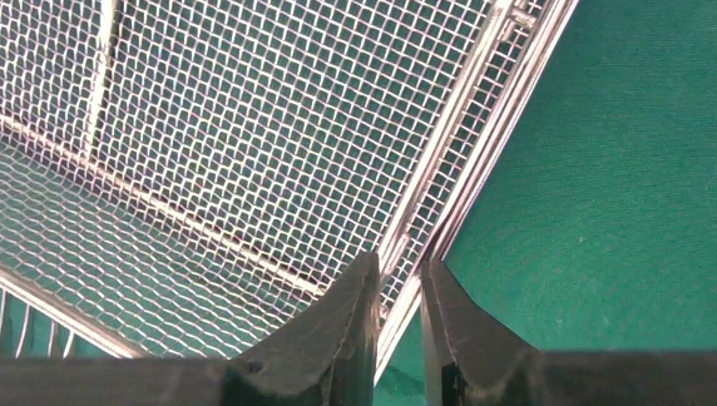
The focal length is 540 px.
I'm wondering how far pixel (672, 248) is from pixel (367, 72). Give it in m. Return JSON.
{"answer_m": 0.131}
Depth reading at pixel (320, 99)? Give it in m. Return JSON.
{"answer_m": 0.216}
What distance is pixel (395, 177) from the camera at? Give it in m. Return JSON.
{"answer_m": 0.216}
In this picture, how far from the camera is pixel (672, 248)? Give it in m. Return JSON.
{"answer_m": 0.189}
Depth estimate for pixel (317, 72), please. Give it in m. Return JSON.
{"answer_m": 0.212}
